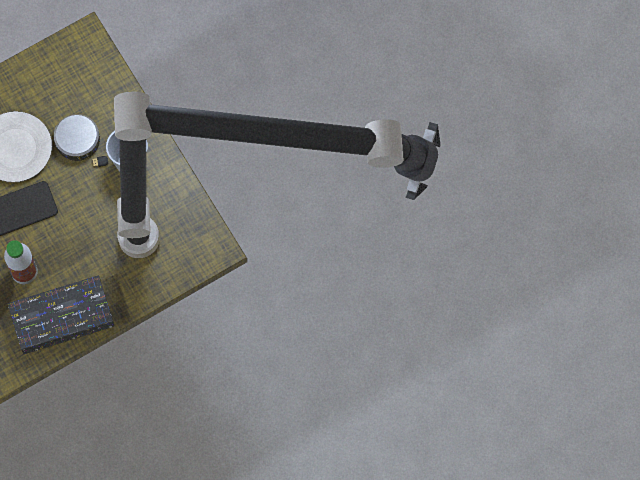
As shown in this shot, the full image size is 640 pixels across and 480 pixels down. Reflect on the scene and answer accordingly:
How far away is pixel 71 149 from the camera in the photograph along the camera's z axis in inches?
178.61

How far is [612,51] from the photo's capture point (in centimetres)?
556.1

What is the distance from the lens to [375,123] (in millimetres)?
3942

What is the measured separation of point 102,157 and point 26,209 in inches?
6.84

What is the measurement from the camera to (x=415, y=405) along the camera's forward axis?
5314 millimetres

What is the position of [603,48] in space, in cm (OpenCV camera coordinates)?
(65.4, -44.2, 556.3)

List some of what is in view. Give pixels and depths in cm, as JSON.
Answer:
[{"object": "box", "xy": [60, 314], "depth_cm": 444.0}]

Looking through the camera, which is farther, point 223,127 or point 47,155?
point 47,155

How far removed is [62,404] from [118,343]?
0.18m

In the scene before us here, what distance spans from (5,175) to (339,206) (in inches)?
43.62

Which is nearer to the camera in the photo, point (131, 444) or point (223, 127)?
point (223, 127)

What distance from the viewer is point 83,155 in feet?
14.90

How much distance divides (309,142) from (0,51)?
181.6 centimetres

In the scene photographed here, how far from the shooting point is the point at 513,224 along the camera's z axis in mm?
5437

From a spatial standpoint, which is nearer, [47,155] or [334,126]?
[334,126]

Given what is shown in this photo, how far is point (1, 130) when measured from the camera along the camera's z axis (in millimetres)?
4578

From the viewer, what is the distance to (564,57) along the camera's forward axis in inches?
218.76

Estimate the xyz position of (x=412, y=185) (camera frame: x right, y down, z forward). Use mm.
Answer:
(159, -94, 4152)
